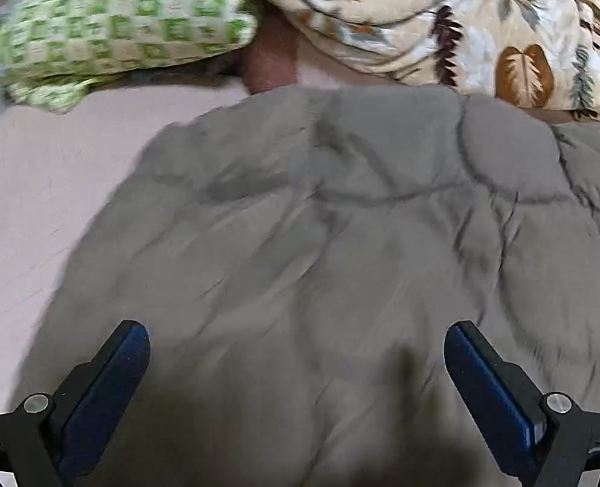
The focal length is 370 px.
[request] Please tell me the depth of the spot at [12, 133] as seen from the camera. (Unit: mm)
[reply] 471 mm.
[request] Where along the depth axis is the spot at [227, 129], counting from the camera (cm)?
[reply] 22.8 cm.
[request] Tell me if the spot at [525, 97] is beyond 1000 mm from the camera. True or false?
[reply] False.
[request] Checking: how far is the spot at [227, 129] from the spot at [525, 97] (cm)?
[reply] 52.5 cm.
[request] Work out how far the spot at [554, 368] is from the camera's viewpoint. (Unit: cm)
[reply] 12.5 cm.
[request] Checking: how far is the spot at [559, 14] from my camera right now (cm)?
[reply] 45.4 cm.
